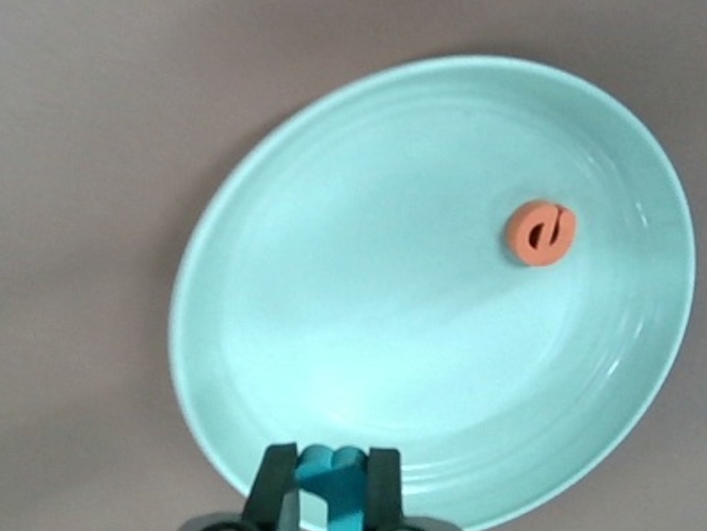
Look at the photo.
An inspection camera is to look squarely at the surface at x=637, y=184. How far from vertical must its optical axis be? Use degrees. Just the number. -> 46
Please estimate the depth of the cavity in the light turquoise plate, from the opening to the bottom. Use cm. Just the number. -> 2
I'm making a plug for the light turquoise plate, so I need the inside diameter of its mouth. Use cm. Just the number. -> 19
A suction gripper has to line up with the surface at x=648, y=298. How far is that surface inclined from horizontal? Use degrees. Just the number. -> 39
